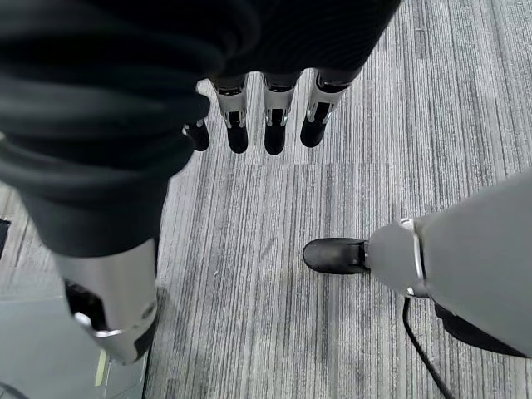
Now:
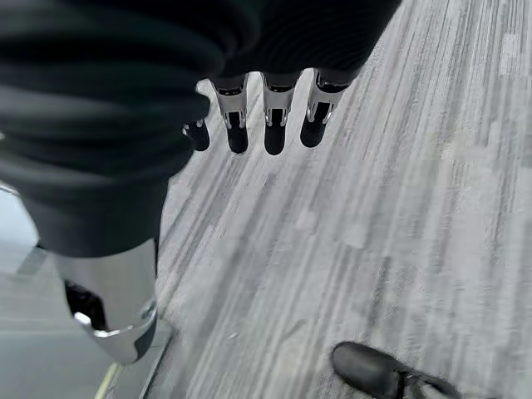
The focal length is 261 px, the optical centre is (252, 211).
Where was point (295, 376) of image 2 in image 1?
[277, 283]
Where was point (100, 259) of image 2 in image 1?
on the gripper
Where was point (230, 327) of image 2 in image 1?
[211, 266]
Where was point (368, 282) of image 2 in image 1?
[318, 188]
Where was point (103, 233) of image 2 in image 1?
on the gripper
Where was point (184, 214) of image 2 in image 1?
hidden
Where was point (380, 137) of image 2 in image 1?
hidden
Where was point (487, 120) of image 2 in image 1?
hidden
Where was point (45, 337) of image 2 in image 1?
[32, 305]
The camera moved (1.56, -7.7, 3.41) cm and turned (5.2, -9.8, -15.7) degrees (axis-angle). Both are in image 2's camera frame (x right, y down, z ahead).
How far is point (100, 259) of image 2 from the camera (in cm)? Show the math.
Same point in image 1: it moves with the camera, so can't triangulate
Estimated depth ≈ 7.0 cm
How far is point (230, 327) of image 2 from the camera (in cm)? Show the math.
Same point in image 1: (211, 266)
Lens distortion: small
With the camera's turn undone = (211, 266) rotated by (-5.2, 9.8, 15.7) degrees = (238, 283)
Parallax in y = 283 - 327 = -44 px
Pixels from centre = 283 - 211 = 72 px
Depth = (focal length × move down - pixels from centre × move ahead) / parallax = (261 × (-7.7) - 72 × 3.41) / (-44) = (-2009.7 - 245.52) / (-44) = -2255.22 / (-44) = 51.3 cm
